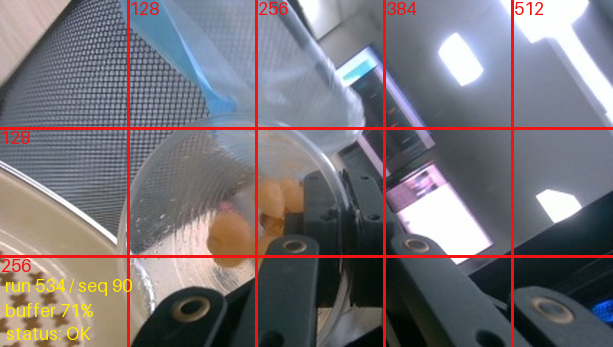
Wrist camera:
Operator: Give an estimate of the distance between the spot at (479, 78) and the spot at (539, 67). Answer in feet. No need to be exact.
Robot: 1 foot
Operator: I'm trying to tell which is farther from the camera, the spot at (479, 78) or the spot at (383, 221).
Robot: the spot at (479, 78)
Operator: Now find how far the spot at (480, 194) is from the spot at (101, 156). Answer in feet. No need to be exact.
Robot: 7 feet
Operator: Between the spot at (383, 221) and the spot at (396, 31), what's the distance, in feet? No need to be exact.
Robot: 8 feet
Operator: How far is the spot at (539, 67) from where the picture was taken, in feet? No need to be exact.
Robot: 7 feet
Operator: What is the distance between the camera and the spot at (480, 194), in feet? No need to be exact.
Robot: 7 feet
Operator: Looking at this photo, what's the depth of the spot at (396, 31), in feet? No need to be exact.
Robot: 7 feet
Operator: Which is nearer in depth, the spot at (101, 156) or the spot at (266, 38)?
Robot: the spot at (266, 38)
